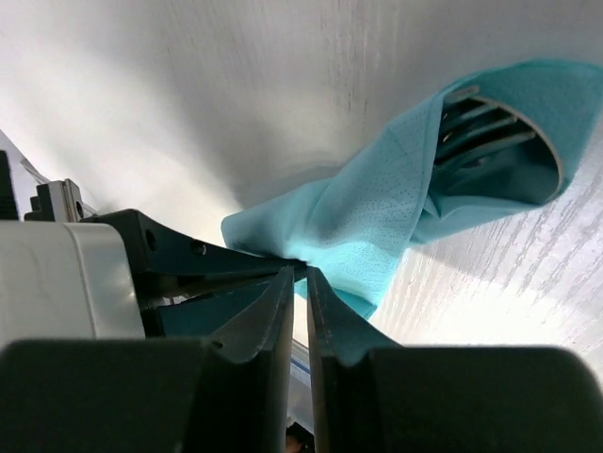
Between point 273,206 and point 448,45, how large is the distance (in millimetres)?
102

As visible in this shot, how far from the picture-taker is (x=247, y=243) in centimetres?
19.1

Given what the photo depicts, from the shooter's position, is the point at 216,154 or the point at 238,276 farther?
the point at 216,154

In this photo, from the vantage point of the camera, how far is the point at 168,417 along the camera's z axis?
32mm

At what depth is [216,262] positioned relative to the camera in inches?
5.85

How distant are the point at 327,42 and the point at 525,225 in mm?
85

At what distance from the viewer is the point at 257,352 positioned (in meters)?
0.069

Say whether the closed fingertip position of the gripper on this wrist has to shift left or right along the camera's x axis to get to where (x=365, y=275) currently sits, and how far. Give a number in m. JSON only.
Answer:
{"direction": "right", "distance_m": 0.030}

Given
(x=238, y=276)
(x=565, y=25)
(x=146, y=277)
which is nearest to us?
(x=565, y=25)

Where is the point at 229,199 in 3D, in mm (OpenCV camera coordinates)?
(-47, -20, 235)

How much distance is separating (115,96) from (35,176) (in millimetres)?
534

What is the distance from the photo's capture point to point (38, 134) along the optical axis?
0.421 m

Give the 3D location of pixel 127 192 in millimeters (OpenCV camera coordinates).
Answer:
(-174, -38, 363)

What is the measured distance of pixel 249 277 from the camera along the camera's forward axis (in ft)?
0.550

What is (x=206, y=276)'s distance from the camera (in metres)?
0.140

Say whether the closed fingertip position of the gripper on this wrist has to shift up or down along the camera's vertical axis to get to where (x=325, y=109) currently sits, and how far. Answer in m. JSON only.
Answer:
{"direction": "up", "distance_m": 0.062}

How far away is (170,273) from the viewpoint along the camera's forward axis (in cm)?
11.9

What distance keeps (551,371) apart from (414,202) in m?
0.090

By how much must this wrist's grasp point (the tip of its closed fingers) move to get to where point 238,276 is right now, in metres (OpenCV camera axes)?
(-0.026, 0.002, 0.011)

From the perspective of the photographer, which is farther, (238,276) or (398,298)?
(398,298)

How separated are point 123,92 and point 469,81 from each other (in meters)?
0.201

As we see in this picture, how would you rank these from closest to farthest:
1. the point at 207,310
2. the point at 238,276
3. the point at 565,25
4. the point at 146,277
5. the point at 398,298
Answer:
the point at 565,25, the point at 146,277, the point at 207,310, the point at 238,276, the point at 398,298

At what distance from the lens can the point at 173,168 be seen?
0.829 feet

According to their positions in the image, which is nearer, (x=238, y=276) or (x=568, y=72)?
(x=568, y=72)

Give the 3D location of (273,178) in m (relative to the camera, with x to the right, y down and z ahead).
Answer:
(-0.015, -0.027, 0.187)

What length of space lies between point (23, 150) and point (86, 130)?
35.0 centimetres

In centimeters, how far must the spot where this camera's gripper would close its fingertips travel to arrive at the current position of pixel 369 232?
3.3
